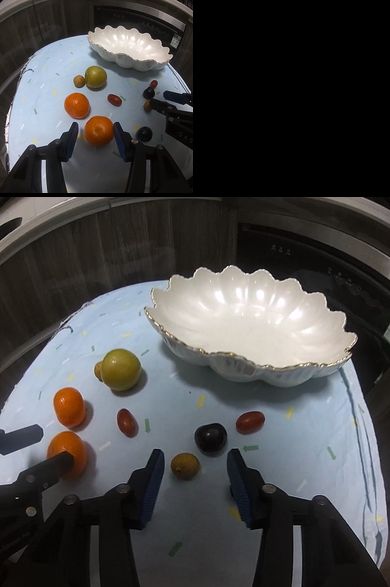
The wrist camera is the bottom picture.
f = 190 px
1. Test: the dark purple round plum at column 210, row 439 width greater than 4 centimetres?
Nope
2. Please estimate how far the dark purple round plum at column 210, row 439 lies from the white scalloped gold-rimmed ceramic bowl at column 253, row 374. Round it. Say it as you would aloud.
Six centimetres
